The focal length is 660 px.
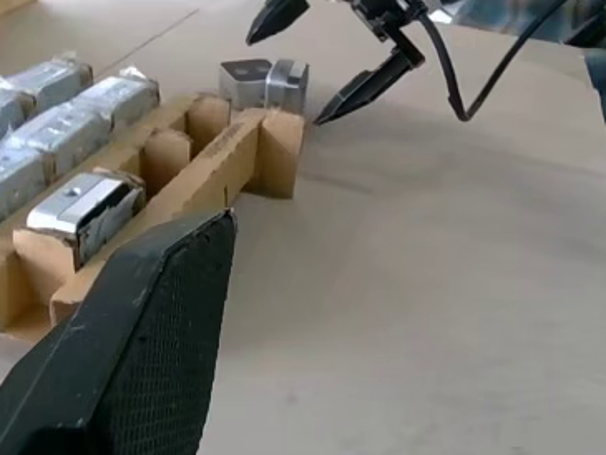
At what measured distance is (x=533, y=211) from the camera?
1.257 feet

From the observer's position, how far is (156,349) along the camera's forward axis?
0.244 feet

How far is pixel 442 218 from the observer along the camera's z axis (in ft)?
1.210

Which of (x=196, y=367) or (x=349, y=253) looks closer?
(x=196, y=367)

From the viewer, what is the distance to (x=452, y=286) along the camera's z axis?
1.053ft

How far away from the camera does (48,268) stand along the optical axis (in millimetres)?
267

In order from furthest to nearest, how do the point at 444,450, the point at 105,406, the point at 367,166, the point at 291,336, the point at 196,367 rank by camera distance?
the point at 367,166, the point at 291,336, the point at 444,450, the point at 196,367, the point at 105,406

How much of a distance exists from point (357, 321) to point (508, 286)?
0.083 metres

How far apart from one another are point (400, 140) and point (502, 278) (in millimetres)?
146

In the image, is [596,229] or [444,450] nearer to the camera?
[444,450]

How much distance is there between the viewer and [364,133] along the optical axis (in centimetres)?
44.4

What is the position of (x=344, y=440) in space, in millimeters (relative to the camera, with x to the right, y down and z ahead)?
(16, 78, 246)

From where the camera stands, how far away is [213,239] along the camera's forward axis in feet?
0.315

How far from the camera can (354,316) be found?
0.985ft

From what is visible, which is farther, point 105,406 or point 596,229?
point 596,229

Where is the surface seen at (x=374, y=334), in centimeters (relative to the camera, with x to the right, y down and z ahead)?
(3.2, 4.7, 29.1)

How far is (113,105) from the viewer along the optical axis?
0.347 meters

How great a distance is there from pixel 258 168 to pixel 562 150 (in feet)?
0.737

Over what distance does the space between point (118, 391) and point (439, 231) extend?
308 mm

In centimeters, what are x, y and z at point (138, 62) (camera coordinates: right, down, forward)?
(-12.4, -12.7, 51.3)

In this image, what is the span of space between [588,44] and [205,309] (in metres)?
0.896

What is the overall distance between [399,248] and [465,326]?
0.062m

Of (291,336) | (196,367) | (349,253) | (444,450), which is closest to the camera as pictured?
(196,367)
